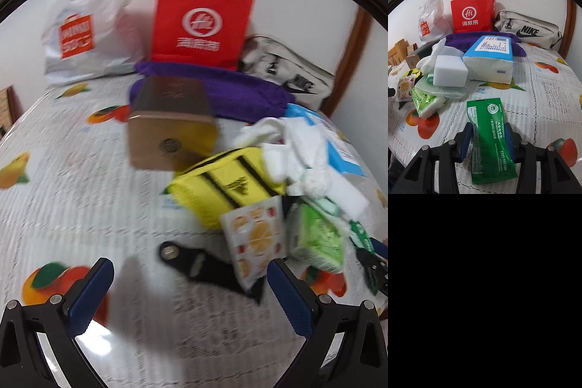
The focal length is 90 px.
[request] Does the green wipes packet at (491, 134) appear closer to the camera than the point at (517, 57) in this picture?
[reply] Yes.
[request] Does the blue tissue pack at (491, 62) appear closer to the camera than the white sponge block at (449, 73) in this picture?
[reply] No.
[request] Does the fruit-print tablecloth at (553, 89) appear closer to the camera than the light green tissue pack at (426, 103) in this picture?
[reply] No.
[request] Does the point at (430, 103) appear closer to the camera than the grey Nike bag at (528, 34) in this picture?
[reply] Yes.
[request] Does the point at (544, 120) appear closer to the camera than the point at (487, 38) in this picture?
[reply] Yes.
[request] Does the point at (496, 45) appear closer to the camera than the point at (515, 153) in this picture?
[reply] No.
